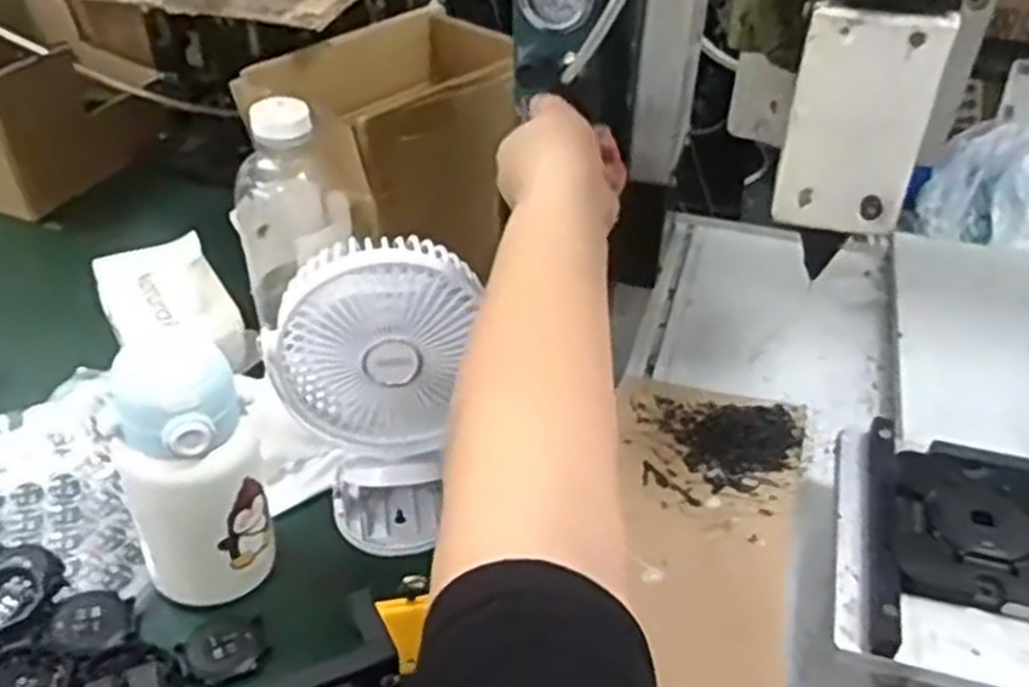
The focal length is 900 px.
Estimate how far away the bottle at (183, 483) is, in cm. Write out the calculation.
Endpoints: (151, 330), (230, 603)
Real size ≈ 17.9 cm
Apparent size = √((230 - 151)² + (603 - 330)²) = 284 px
Depth = focal length × real size / apparent size = 900 × 17.9 / 284 = 56.7 cm
